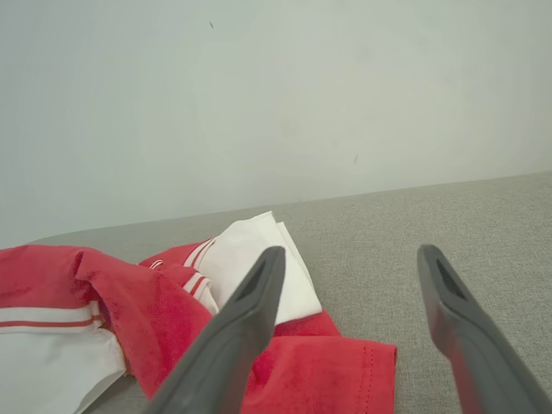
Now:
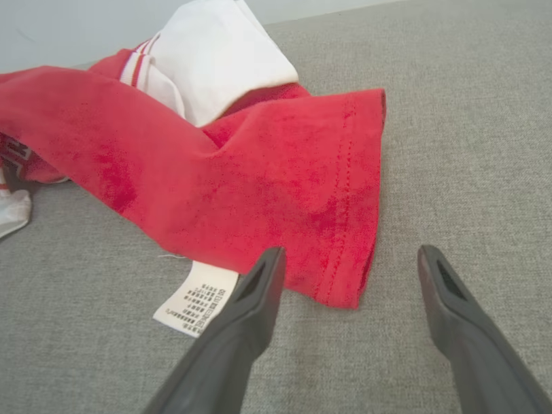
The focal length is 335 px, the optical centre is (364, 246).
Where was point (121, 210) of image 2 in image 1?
out of view
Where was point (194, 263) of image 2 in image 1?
out of view
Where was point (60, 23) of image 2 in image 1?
[121, 182]
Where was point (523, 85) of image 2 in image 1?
[511, 305]
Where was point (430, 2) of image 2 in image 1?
[431, 205]
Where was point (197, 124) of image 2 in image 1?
hidden
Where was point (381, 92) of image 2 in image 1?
[392, 343]
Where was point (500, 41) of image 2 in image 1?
[490, 254]
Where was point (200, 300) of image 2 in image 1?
out of view
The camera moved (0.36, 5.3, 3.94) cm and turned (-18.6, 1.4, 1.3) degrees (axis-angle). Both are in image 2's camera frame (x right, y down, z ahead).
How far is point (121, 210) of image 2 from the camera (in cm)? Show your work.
Match in image 1: out of view, so can't triangulate
Estimated depth ≈ 15.8 cm
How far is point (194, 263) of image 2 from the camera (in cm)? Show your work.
Match in image 1: out of view, so can't triangulate
Estimated depth ≈ 14.8 cm
